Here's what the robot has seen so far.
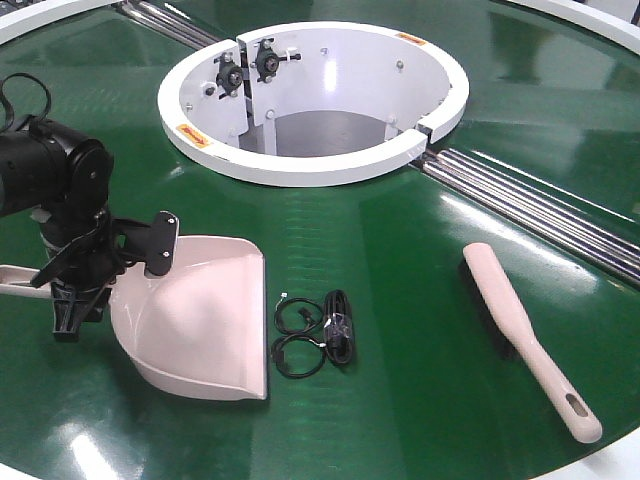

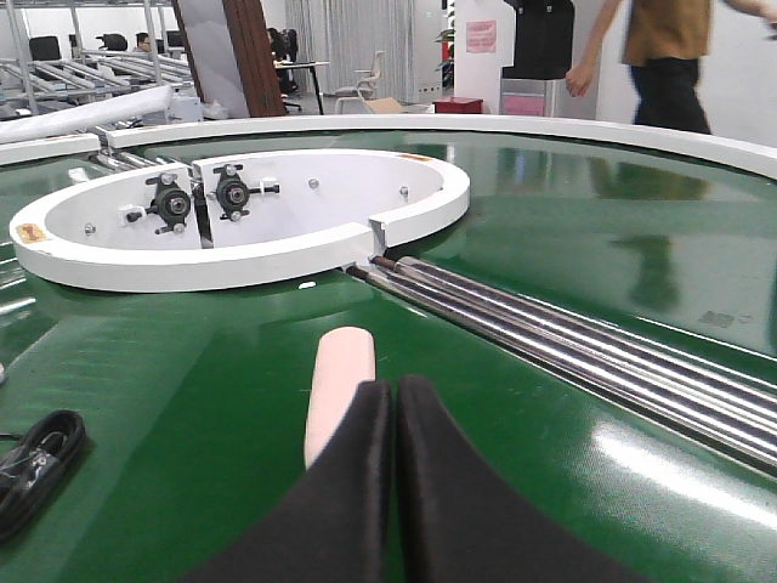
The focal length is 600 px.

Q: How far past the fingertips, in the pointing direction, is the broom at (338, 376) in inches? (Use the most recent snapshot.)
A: 8.5
